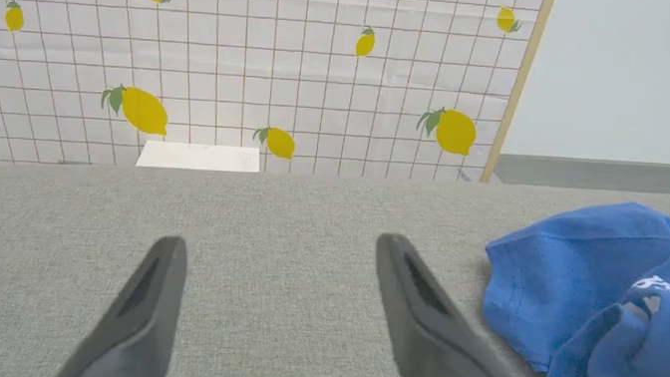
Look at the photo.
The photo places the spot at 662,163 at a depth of 1336 mm.
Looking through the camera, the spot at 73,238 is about 316 mm away.
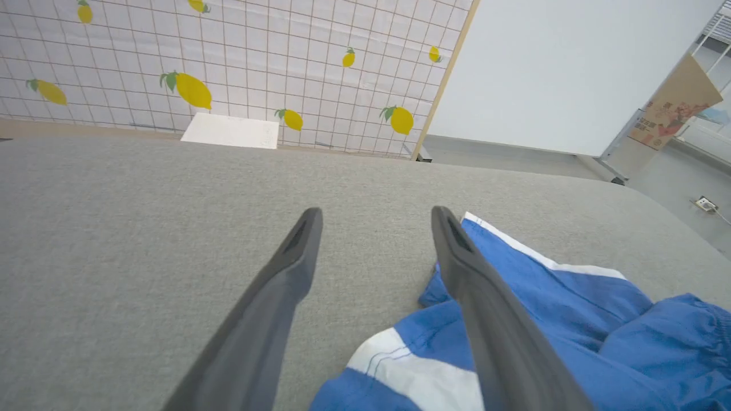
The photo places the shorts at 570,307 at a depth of 231 mm.
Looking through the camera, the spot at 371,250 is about 252 mm away.
